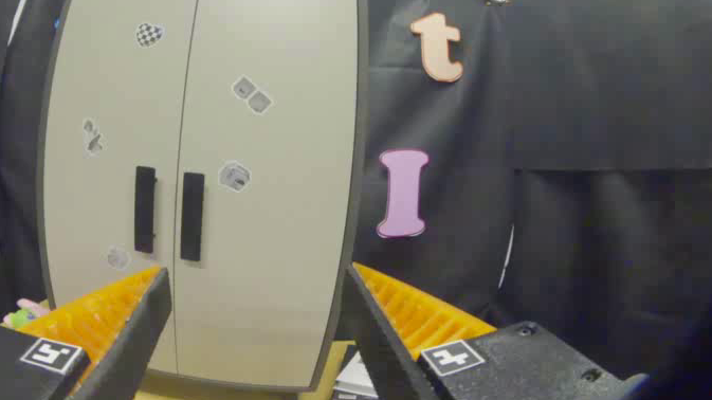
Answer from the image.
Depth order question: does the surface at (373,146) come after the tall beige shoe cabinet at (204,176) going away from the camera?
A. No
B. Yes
B
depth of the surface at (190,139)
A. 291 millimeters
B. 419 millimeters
B
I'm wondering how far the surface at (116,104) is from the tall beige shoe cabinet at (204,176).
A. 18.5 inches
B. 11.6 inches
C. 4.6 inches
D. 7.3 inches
D
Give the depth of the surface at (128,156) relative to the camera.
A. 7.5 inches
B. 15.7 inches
B
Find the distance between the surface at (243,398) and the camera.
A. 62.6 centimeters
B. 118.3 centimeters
A
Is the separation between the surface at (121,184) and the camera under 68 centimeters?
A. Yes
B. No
A
